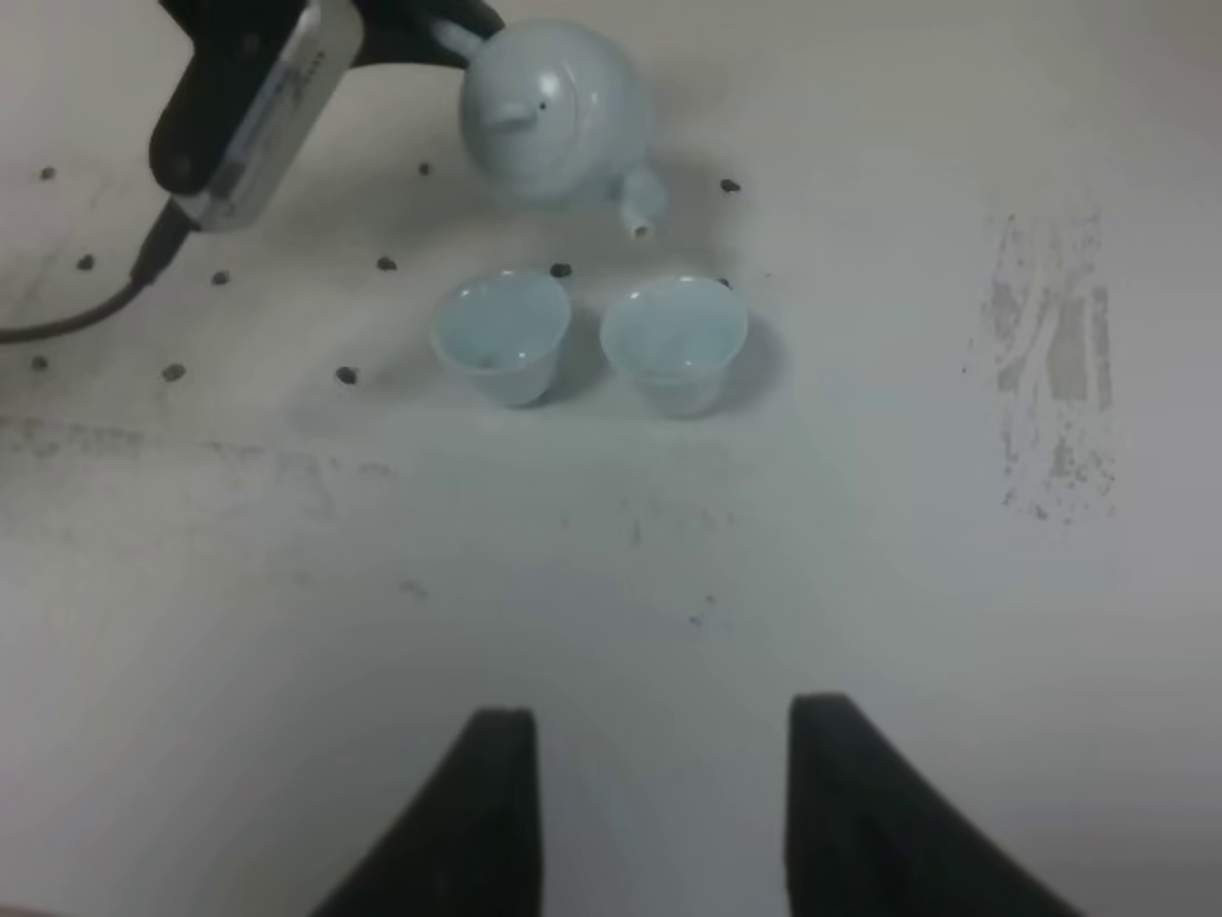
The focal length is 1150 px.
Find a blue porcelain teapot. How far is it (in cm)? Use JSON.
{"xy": [556, 113], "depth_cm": 41.6}
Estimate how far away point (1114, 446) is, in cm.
43.5
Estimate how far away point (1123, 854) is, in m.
0.11
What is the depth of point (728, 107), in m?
0.60
